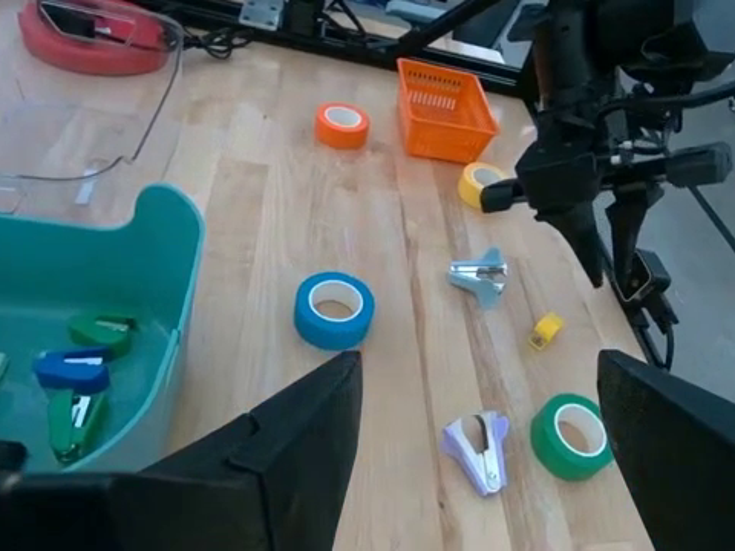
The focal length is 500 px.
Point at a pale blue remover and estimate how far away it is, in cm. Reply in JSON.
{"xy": [478, 276], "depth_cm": 47.0}
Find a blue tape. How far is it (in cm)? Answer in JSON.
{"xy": [334, 308], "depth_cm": 40.0}
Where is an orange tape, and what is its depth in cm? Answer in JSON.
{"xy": [342, 126], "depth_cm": 55.6}
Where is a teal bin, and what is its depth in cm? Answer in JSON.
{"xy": [167, 245], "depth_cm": 30.7}
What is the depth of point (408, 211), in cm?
52.6
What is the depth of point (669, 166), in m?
0.317
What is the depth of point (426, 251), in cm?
49.1
